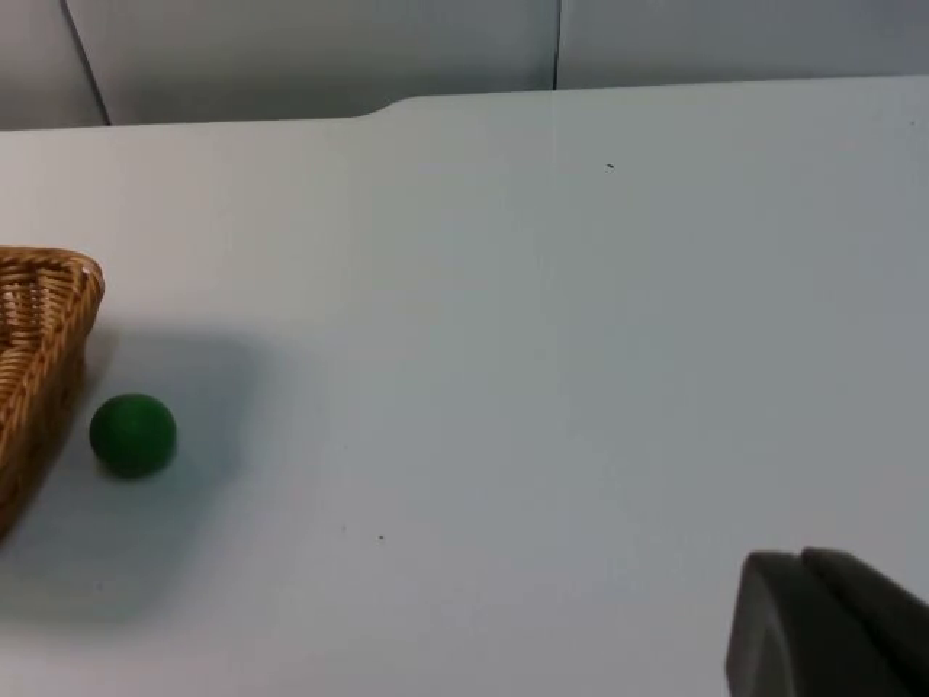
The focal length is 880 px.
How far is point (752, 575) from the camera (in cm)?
11.4
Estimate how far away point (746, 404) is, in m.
0.52
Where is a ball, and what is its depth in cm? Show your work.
Position in the image: (132, 433)
Endpoints: (127, 393), (139, 479)
Size in the image = sqrt((139 - 127)^2 + (479 - 393)^2) = 87 px
Real size: about 4.8 cm
Depth = focal length * real size / size in the image = 880 * 4.8 / 87 = 48.6 cm
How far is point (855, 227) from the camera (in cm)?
63.0
